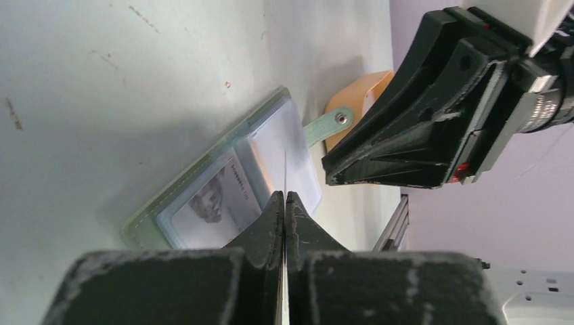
**Question:** Which object lies further away from the lens, the snap at [328, 124] or the portrait at [217, 204]?
**Answer:** Farther: the snap

**Question:** Looking at this photo, is pixel [201, 164] farther from the camera than pixel [44, 133]?
**Answer:** yes

**Question:** What is the depth value of pixel [368, 182]? I need it in mm.
**Answer:** 209 millimetres from the camera.

**Question:** What distance separates pixel [549, 91] from the camera? I need it in mm.
**Answer:** The camera is 163 millimetres from pixel [549, 91].

**Question:** Which one's nearer, pixel [554, 181] or pixel [181, 185]?
**Answer:** Pixel [181, 185], it seems.

**Question:** Give me the depth of pixel [160, 132]. I need it in mm.
**Answer:** Pixel [160, 132] sits about 138 millimetres away.

**Question:** Straight-line distance, the portrait at [217, 204] to the snap at [328, 124]? I need it in mm.
**Answer:** Roughly 144 millimetres.

